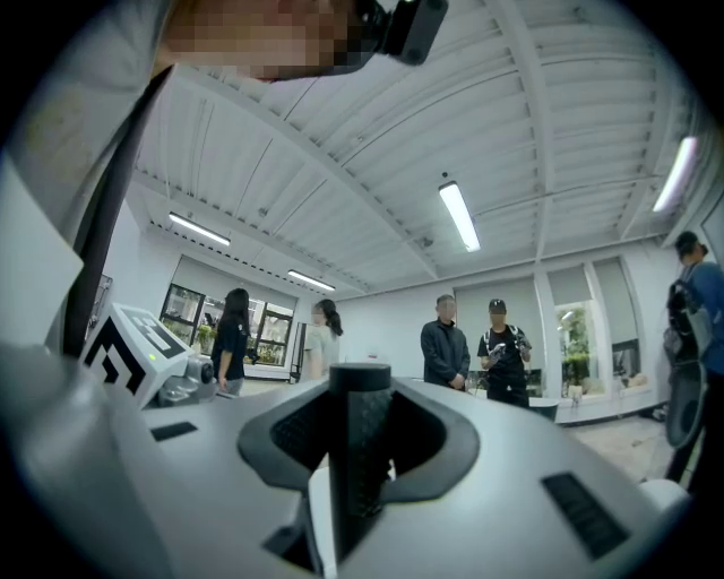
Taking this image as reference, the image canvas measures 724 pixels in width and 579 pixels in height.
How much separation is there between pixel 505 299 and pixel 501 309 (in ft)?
5.80

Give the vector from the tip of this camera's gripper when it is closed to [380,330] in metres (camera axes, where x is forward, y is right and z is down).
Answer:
(3.747, 0.367, 0.822)

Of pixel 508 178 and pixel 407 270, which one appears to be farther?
pixel 407 270

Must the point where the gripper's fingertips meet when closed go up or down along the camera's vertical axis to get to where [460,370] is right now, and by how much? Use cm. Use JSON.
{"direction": "down", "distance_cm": 57.9}

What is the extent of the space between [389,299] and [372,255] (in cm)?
133.9

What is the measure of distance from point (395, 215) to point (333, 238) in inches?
42.52

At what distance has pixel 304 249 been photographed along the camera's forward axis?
303.3 centimetres

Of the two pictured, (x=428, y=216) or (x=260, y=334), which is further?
(x=260, y=334)

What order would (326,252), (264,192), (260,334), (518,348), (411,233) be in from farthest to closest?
(260,334), (326,252), (411,233), (264,192), (518,348)

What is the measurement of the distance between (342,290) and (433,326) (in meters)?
3.63

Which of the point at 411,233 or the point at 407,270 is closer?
the point at 411,233

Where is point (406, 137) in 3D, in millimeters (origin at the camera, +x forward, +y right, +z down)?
(1162, 362, -1350)

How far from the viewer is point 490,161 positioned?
1180 mm

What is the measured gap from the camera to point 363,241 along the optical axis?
2659 millimetres

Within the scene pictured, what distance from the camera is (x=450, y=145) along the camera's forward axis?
3.778ft

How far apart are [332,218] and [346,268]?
143.8cm

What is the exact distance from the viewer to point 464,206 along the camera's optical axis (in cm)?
142.9

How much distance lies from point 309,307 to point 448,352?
4.50 metres

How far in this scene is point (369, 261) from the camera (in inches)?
127.68

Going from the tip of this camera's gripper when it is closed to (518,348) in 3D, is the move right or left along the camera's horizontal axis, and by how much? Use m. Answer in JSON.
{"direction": "right", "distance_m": 1.379}

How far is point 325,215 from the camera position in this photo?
2.19 m

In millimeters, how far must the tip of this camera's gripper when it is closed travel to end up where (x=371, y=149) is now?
1834

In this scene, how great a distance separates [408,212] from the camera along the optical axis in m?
2.00

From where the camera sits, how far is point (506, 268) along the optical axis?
2500mm

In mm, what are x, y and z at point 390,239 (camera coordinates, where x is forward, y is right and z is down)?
(2542, 398, -821)

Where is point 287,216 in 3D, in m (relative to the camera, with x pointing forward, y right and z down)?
(2.258, -1.125, -1.114)

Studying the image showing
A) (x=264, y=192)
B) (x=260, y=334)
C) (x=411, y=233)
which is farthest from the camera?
(x=260, y=334)
